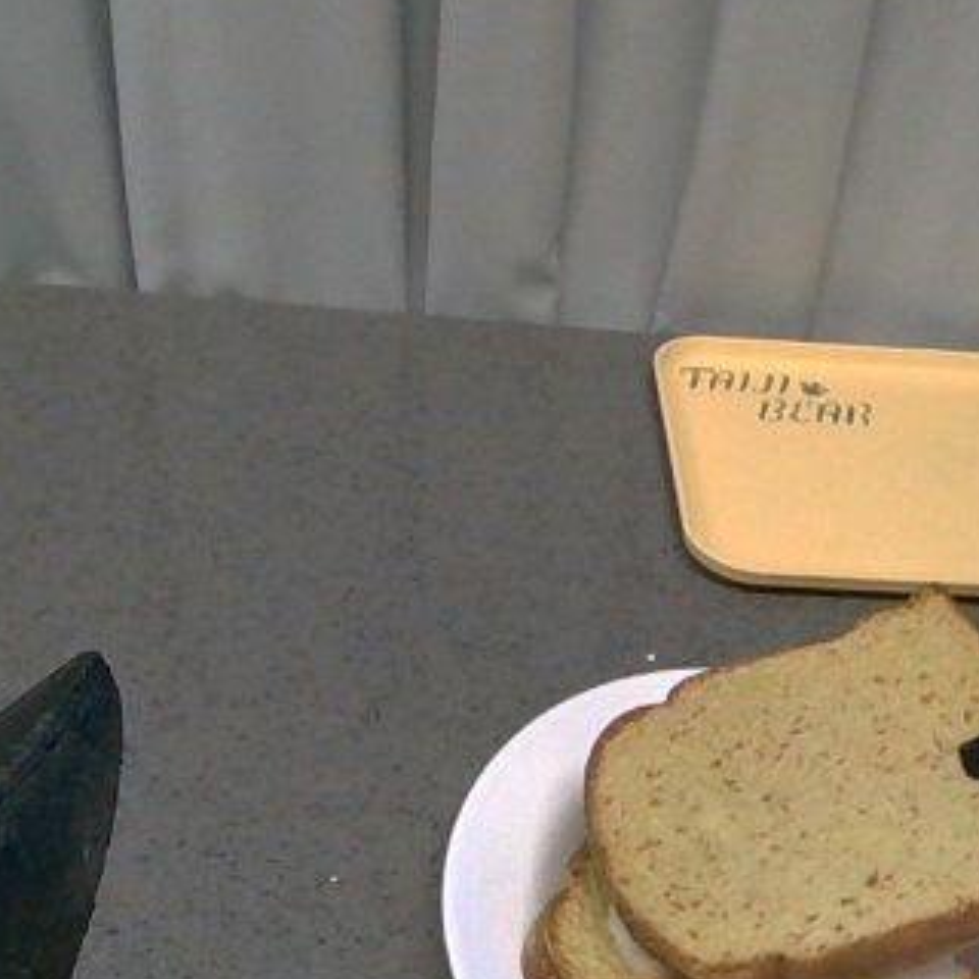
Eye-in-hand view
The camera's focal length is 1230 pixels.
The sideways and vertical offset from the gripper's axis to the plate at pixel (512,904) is 0.01 metres to the left and 0.23 metres down.
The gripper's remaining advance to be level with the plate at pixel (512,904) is 0.18 metres.
